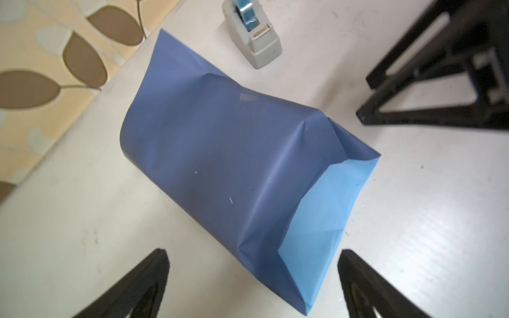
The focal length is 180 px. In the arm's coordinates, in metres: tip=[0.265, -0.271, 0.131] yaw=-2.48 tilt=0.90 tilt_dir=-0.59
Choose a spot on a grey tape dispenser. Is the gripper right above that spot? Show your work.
Grey tape dispenser: at (252, 36)
Going straight down, the gripper lands at: (292, 246)
Offset right in the image: about -0.025 m
Offset up in the image: about 0.263 m
Image right, in the arm's axes = (cos(yaw), sin(yaw)) = (cos(-2.48), sin(-2.48)) = (-0.789, -0.614)
Image up, in the arm's axes = (-sin(yaw), cos(yaw)) = (0.614, -0.789)
Move = offset right * image right + offset up * image up = -0.025 * (-0.789, -0.614) + 0.263 * (0.614, -0.789) = (0.181, -0.192) m
New position = tip + move = (0.265, -0.271) + (0.181, -0.192) = (0.446, -0.463) m
Length of the move = sqrt(0.181^2 + (-0.192)^2) = 0.264 m
Lined up (within 0.02 m)? 0.264 >= 0.02, so no
